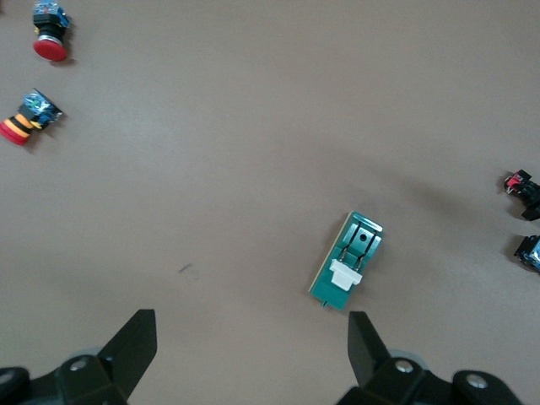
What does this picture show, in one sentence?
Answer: A teal device with a white part lies on a plain greyish surface, with small blue, red and black parts near the left and right edges and black gripper fingers at the bottom.
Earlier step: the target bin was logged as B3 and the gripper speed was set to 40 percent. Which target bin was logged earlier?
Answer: Bin B3
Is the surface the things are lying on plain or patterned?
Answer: Plain
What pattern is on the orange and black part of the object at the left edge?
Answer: Stripes
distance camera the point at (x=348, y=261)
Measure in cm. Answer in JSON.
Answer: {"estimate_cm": 40.3}
